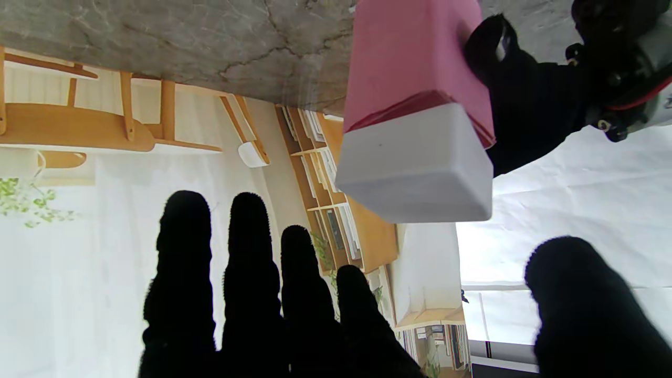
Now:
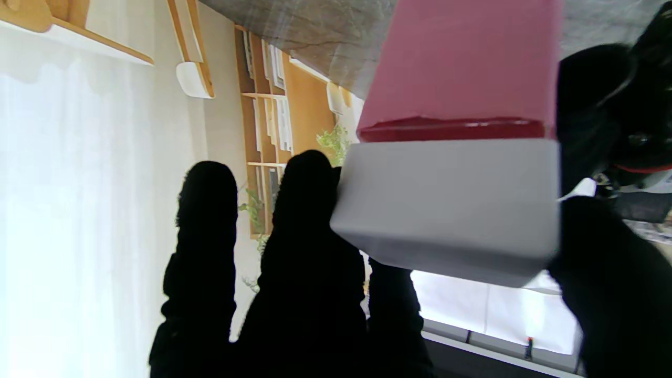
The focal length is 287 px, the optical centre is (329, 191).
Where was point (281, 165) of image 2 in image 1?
[337, 205]
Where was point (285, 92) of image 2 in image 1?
[326, 144]
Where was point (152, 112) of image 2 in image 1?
[227, 186]
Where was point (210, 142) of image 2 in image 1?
[273, 199]
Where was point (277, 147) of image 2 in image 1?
[330, 191]
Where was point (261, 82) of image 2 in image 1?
[304, 141]
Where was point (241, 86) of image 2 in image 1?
[289, 149]
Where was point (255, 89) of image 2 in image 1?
[300, 148]
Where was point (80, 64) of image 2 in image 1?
[175, 165]
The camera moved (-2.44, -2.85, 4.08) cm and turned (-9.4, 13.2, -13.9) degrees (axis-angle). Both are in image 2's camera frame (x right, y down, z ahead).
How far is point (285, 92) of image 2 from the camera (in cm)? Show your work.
Same point in image 1: (326, 144)
Lens distortion: small
With the camera's turn undone = (326, 144) rotated by (9.4, -13.2, 13.9) degrees = (276, 85)
Disparity in x = 276 - 285 = -9 px, too small to triangulate
Depth ≈ 54.0 cm
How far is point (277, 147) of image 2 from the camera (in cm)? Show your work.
Same point in image 1: (330, 191)
Lens distortion: small
With the camera's turn undone = (330, 191) rotated by (9.4, -13.2, 13.9) degrees = (269, 135)
Disparity in y = 135 - 147 = -12 px
Pixels from centre = 135 - 191 = -56 px
Depth = (focal length × move down - pixels from centre × move ahead) / disparity = (287 × (-2.85) - (-56) × 4.08) / (-12) = (-817.95 - (-228.48)) / (-12) = -589.47 / (-12) = 49.1 cm
